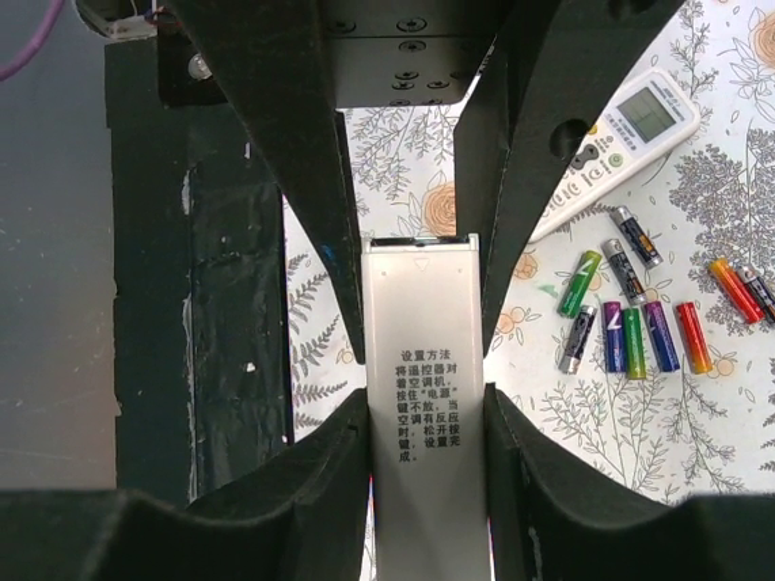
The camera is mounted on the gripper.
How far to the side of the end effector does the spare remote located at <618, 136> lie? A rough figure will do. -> 0.11 m right
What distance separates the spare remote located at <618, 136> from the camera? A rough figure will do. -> 0.32 m
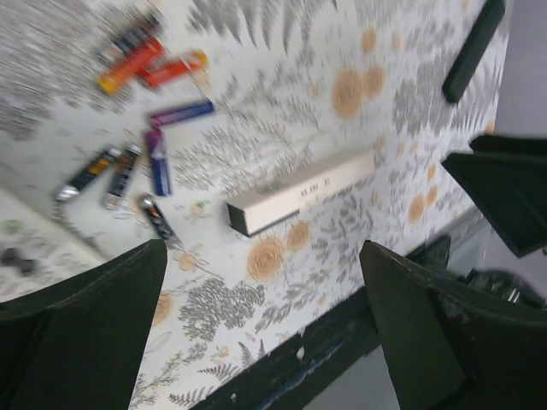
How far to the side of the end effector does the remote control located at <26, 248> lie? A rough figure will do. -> 0.12 m left
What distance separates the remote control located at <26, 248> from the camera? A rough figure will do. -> 0.17 m
